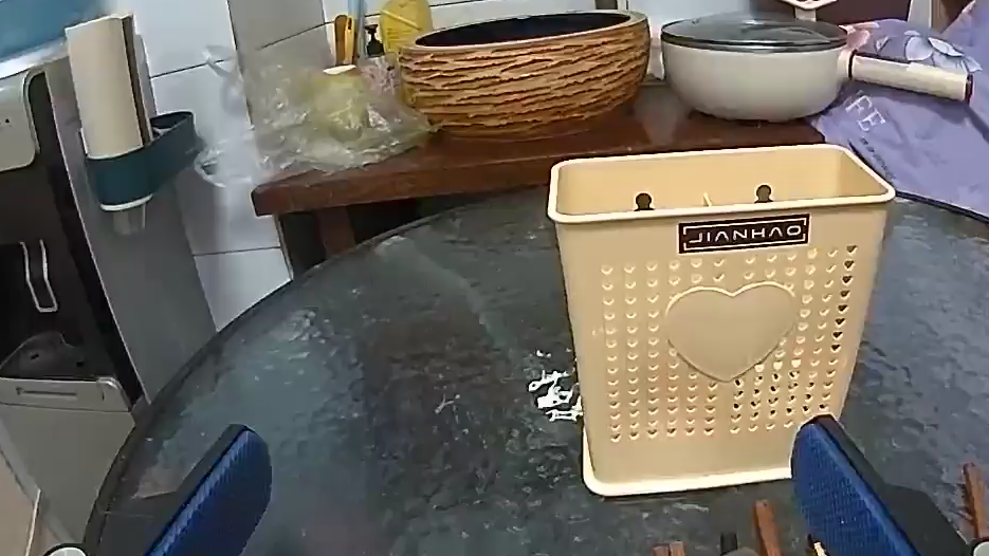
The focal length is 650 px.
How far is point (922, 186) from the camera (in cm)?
75.4
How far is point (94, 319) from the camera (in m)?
0.699
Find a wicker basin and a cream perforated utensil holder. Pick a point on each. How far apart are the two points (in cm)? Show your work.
Wicker basin: at (536, 73), depth ≈ 82.5 cm
Cream perforated utensil holder: at (719, 278), depth ≈ 25.5 cm
Gap across the image ≈ 24.2 cm
Depth gap = 82.5 − 25.5 = 57.0 cm
Total distance = √(gap across the image² + depth gap²) = √(24.2² + 57.0²) = 61.9 cm
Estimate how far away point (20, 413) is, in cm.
75.0
